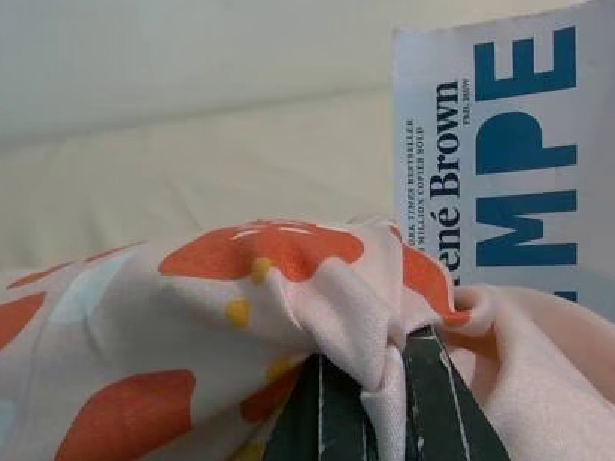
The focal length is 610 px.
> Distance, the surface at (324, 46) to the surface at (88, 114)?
35.1 cm
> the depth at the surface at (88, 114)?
85.2 cm
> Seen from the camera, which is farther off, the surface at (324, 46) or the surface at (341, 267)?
the surface at (324, 46)
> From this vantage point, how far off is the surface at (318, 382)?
8.0 cm
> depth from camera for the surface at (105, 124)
86.0 cm
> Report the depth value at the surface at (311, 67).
91.9 cm
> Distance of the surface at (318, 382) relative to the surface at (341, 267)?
1.9 cm
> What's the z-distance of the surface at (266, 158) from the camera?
89.1 cm
